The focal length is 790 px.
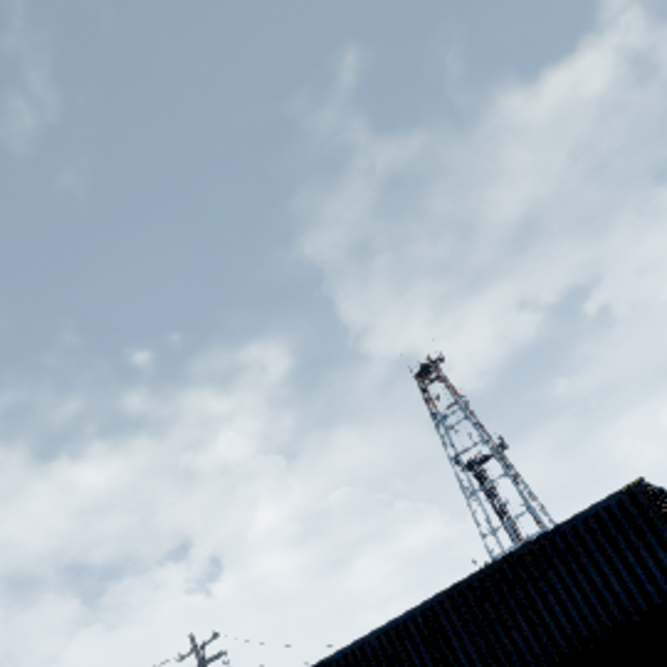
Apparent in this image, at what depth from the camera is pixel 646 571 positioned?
17.5m

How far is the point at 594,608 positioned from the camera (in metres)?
17.8

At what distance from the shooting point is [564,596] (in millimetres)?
18173

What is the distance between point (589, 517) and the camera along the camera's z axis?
18405mm
